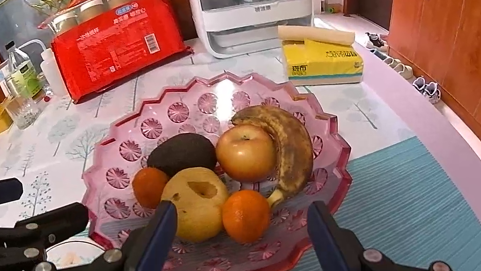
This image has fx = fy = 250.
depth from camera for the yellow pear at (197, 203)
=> ~20.9 cm.
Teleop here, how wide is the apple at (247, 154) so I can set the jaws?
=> ~6.3 cm.
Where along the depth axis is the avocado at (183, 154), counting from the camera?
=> ~26.8 cm.
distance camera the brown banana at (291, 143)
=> ~24.6 cm.
